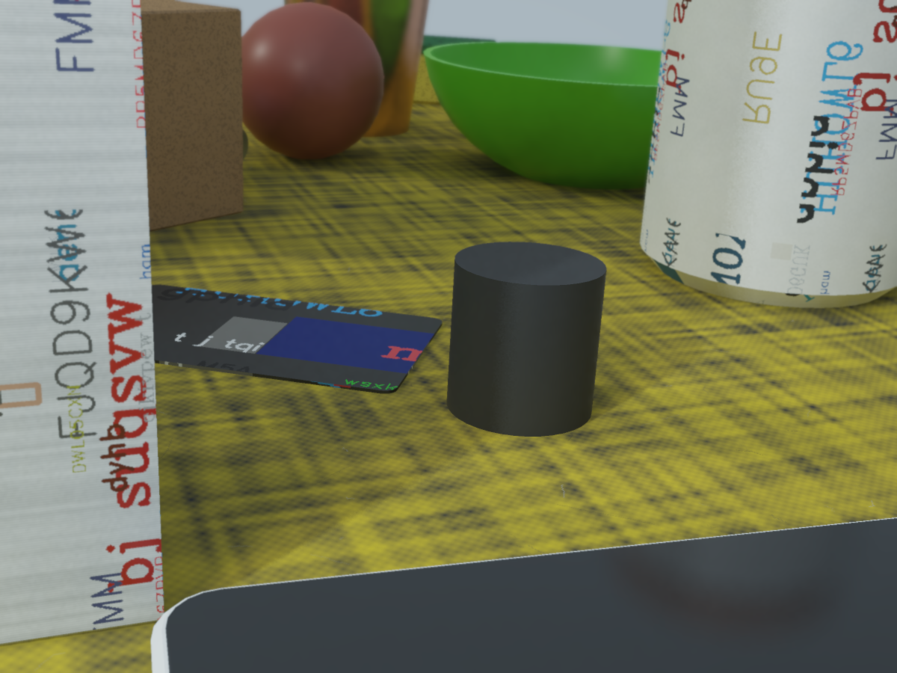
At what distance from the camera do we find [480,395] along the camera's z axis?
244mm

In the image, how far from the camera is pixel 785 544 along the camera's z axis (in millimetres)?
190

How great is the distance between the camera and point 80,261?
0.151 metres

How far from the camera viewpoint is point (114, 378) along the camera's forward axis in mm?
158

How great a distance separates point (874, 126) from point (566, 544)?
178 millimetres

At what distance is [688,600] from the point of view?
172 mm

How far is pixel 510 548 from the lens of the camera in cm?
20.0

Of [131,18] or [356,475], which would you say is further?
[356,475]

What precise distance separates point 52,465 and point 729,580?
0.103 meters

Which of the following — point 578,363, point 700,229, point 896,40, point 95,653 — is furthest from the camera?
point 700,229

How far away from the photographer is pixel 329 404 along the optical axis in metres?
0.255

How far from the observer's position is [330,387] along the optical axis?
264mm

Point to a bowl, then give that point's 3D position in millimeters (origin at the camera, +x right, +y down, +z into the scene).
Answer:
[551, 111], at (39, -86, 434)

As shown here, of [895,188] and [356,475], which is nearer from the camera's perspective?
[356,475]

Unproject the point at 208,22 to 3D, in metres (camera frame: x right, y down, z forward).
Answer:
(-0.080, -0.104, 0.377)

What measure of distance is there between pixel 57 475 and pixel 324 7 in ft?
1.177

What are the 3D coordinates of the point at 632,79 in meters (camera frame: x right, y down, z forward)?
(0.090, -0.126, 0.558)

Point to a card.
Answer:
(287,339)

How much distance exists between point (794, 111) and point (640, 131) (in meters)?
0.123
